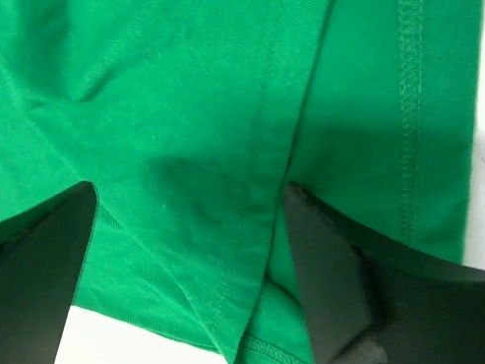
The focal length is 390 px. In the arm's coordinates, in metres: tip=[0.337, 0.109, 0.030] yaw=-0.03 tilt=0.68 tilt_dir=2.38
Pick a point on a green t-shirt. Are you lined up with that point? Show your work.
Green t-shirt: pixel (191, 58)
Where the gripper would land if lowered straight down: (211, 171)
Error right in the image ≈ -0.009 m
Error up in the image ≈ 0.048 m
Image right, in the arm's axes = (cos(yaw), sin(yaw)) = (cos(-0.03), sin(-0.03)) = (1.000, -0.030)
Image up, in the arm's axes = (-sin(yaw), cos(yaw)) = (0.030, 1.000)
Move = error right × image right + error up × image up = -0.009 × (1.000, -0.030) + 0.048 × (0.030, 1.000) = (-0.008, 0.048) m
Goal = tip + move = (0.337, 0.109) + (-0.008, 0.048) = (0.329, 0.157) m
Distance to move = √((-0.008)² + 0.048²) = 0.049 m
Lined up (within 0.02 m)? 0.049 ≥ 0.02, so no
